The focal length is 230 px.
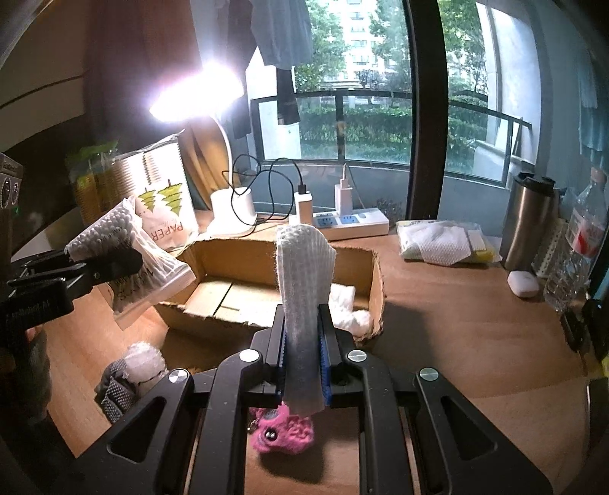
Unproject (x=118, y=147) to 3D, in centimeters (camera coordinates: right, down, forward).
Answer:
(-38.8, -21.6, 35.0)

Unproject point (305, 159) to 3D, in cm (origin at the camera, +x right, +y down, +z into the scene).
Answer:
(1.0, -22.8, 56.6)

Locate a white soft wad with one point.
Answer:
[345,305]

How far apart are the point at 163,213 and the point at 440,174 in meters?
0.572

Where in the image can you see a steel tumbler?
(531,225)

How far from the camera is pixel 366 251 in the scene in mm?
272

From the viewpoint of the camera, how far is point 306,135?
1.750ft

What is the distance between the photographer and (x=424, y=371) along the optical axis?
67 mm

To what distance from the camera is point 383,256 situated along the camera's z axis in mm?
376

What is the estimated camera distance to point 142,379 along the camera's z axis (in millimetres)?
162

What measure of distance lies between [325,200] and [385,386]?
1.847 ft

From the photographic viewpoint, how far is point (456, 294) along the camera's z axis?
27.7 cm

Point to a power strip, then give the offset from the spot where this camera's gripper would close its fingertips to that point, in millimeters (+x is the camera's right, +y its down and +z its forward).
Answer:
[343, 223], offset (77, -84, 299)

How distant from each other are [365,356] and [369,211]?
1.376ft

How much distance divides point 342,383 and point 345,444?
144 mm

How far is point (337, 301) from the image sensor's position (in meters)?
0.213

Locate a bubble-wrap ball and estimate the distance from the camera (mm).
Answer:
[145,362], 168 mm

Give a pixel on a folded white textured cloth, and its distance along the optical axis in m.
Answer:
[303, 286], 0.112 m

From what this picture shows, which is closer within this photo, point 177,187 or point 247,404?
point 247,404

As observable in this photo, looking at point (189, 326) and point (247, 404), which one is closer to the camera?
point (247, 404)

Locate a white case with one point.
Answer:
(523, 284)

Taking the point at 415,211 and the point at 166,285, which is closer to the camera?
the point at 166,285

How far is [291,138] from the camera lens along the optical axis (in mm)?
543
